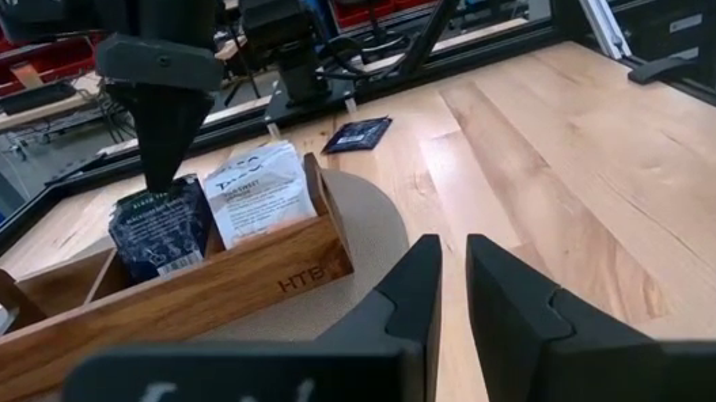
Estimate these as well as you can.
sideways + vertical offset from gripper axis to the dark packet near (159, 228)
Left by 7.5 inches / down by 3.2 inches.
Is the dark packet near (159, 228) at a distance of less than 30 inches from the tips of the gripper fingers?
Yep.
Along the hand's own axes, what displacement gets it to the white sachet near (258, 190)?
Left by 4.5 inches / down by 2.0 inches / forward by 6.9 inches.
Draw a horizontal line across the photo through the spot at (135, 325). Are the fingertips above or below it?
Above.
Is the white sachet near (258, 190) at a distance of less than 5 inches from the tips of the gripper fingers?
Nope.
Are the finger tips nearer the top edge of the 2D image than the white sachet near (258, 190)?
Nope.
